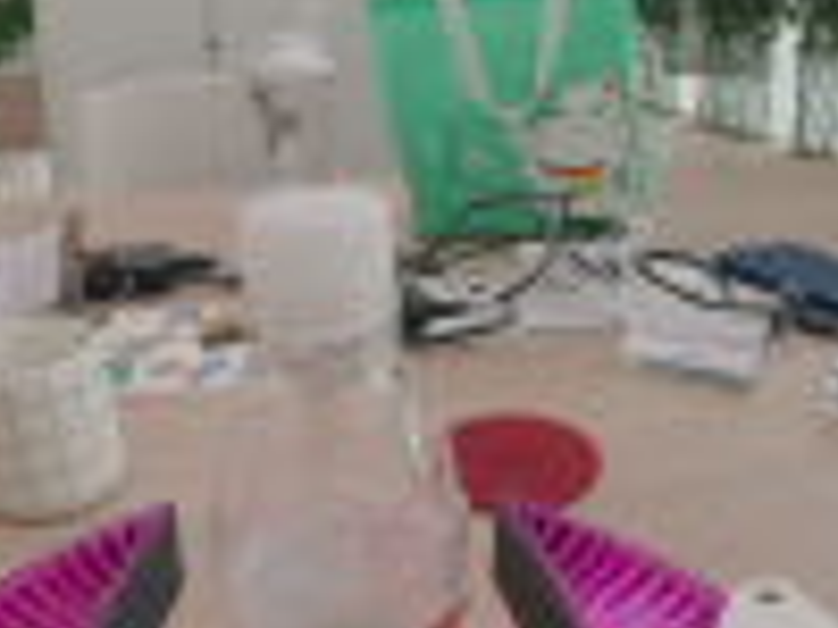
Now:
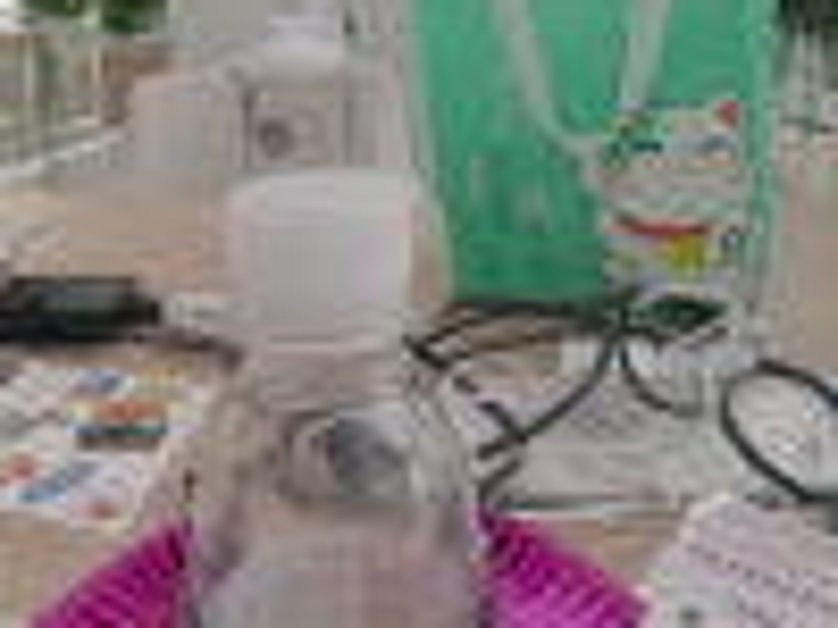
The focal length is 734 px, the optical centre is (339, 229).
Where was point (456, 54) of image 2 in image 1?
[412, 55]
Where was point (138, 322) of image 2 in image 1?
[192, 271]
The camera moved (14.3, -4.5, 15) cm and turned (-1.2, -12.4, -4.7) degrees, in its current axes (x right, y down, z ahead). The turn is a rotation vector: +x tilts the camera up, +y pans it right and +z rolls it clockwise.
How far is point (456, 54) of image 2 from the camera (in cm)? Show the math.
Same point in image 1: (412, 55)
Lens distortion: small
Without the rotation = (412, 55) rotated by (1.2, 12.4, 4.7) degrees = (595, 43)
Parallax in x = 595 - 456 = 139 px
Pixels from centre = 595 - 339 = 256 px
Depth = (focal length × move right - pixels from centre × move ahead) / parallax = (734 × 14.3 - 256 × 15) / 139 = (10496.2 - 3840) / 139 = 6656.2 / 139 = 47.9 cm
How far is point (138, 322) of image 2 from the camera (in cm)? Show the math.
Same point in image 1: (192, 271)
Lens distortion: small
Without the rotation = (192, 271) rotated by (1.2, 12.4, 4.7) degrees = (350, 249)
Parallax in x = 350 - 138 = 212 px
Pixels from centre = 350 - 339 = 11 px
Depth = (focal length × move right - pixels from centre × move ahead) / parallax = (734 × 14.3 - 11 × 15) / 212 = (10496.2 - 165) / 212 = 10331.2 / 212 = 48.7 cm
